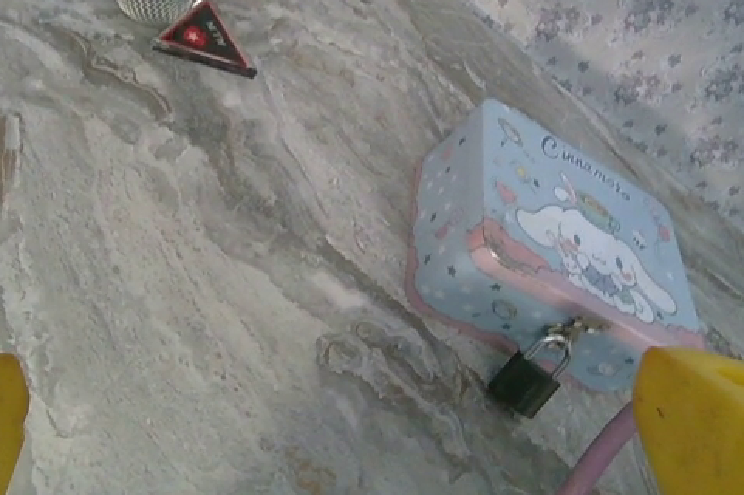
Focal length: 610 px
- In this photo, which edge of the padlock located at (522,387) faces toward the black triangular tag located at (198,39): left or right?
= left
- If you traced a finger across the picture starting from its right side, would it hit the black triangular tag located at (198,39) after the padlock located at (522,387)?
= yes
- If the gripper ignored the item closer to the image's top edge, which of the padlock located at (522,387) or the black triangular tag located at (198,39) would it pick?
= the padlock
